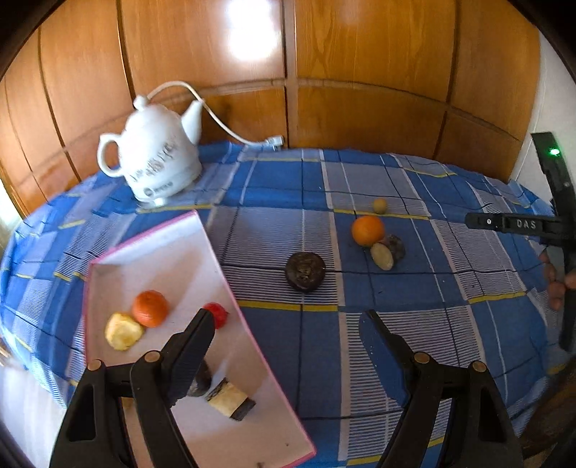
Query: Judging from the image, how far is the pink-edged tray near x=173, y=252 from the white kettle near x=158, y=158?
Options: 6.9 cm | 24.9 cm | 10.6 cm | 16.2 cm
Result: 16.2 cm
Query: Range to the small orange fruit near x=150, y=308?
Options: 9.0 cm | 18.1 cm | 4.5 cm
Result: 18.1 cm
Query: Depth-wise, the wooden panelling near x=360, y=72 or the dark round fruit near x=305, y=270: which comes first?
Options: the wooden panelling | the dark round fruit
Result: the dark round fruit
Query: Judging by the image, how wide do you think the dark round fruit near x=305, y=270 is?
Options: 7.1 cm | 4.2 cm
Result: 4.2 cm
